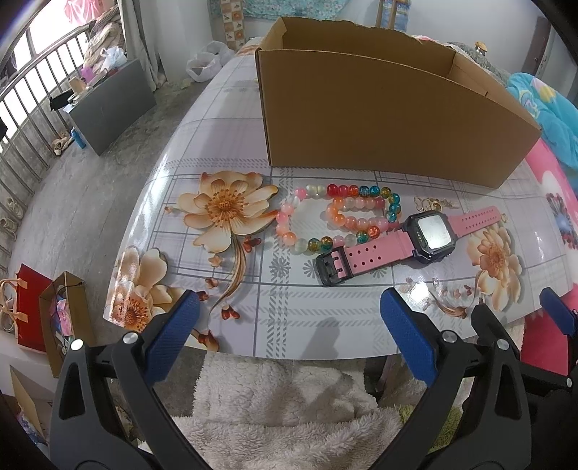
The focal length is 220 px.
### What is the distance between the camera and the pink watch at pixel column 408, row 242? In cm, please.
14.2 centimetres

### Measure how far the cardboard box at pixel column 379, row 134 and the pink watch at pixel column 408, row 242 are from each other. In cm, please.
9.2 centimetres

### I need to know: is the surface at column 132, row 263 nearer the camera than the surface at column 453, row 207 is?
Yes

### From the camera's viewpoint, is the surface at column 225, row 309 closer in than the surface at column 311, row 133?
Yes

### How far away from the viewer does the cardboard box at pixel column 379, row 134 sit? In cm, please.
16.2 centimetres

### For the log: distance between the surface at column 311, row 133 and the surface at column 453, row 207? In cm, please.
16.6 centimetres

### Camera-to-surface at column 412, row 127 range? In cm, please.
15.0 centimetres

